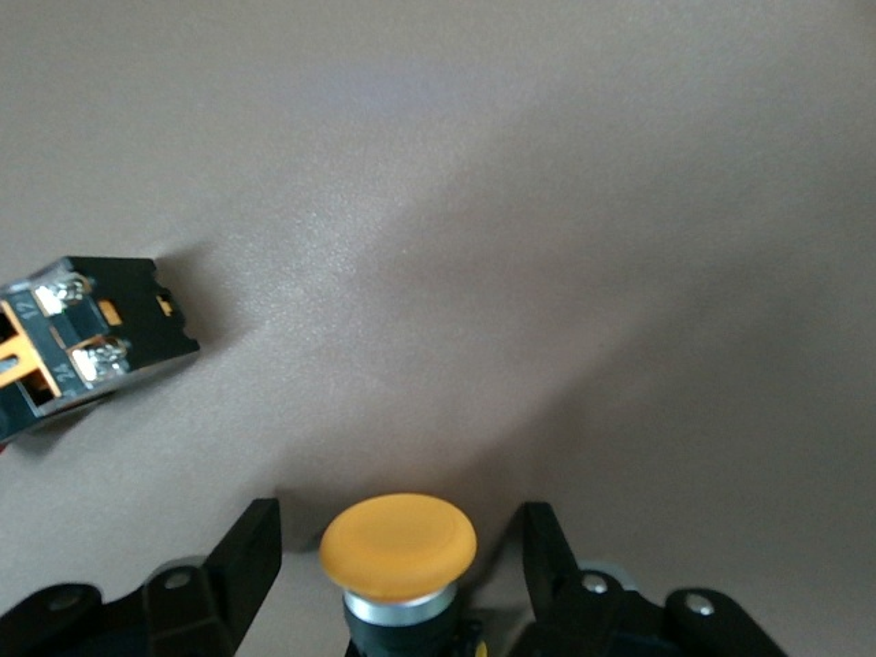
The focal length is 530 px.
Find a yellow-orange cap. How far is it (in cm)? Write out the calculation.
Position in the image: (393, 548)
Endpoints: (320, 548), (475, 548)
Span in pixels = 475 − 320 = 155 px
True span ≈ 3.8 cm
Distance from the camera = focal length × true span ÷ span in pixels = 530 × 3.8 ÷ 155 = 13.0 cm
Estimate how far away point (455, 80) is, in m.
0.14
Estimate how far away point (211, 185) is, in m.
0.15
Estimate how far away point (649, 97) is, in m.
0.14
